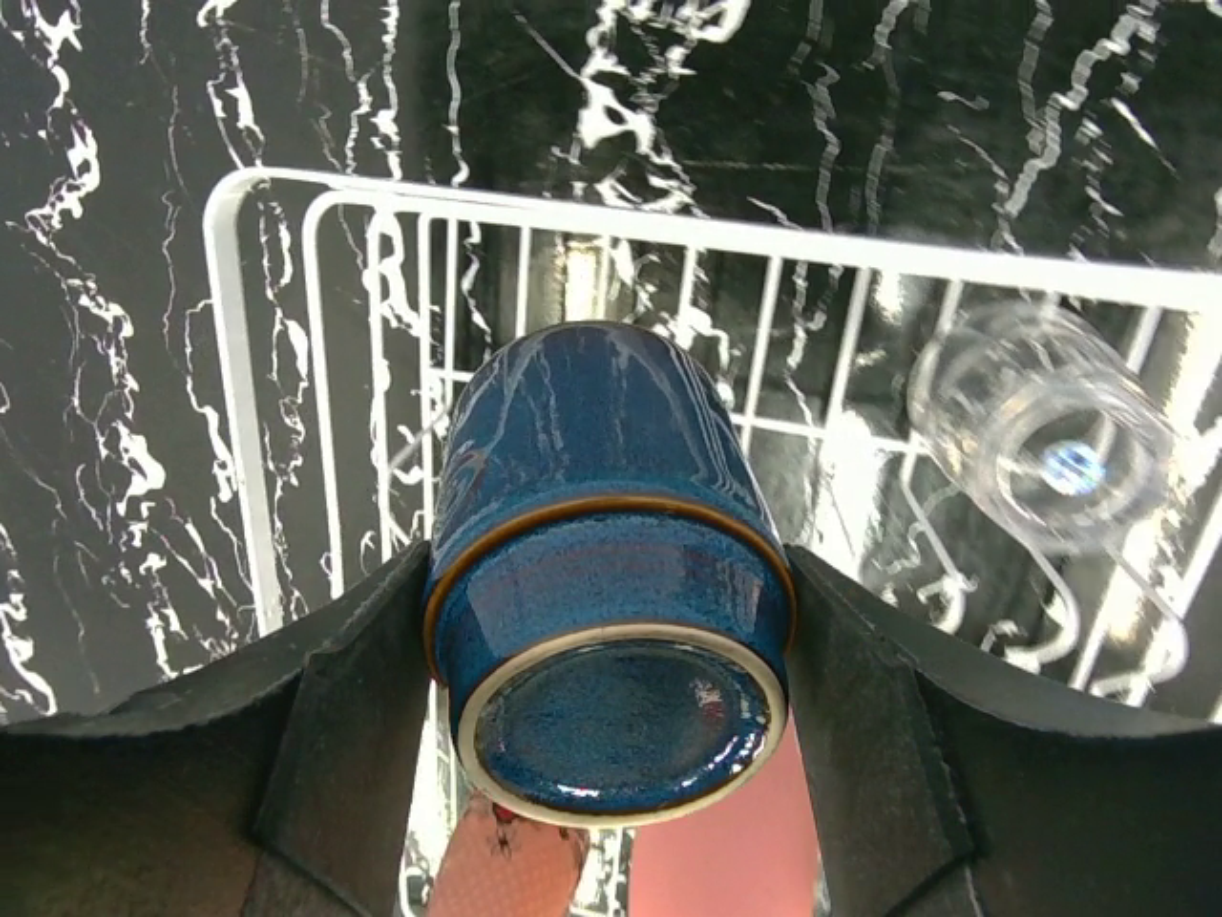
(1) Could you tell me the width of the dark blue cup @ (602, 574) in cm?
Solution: 5.6
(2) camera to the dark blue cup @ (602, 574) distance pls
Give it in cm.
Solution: 10.2
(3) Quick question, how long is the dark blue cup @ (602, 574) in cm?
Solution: 9.4
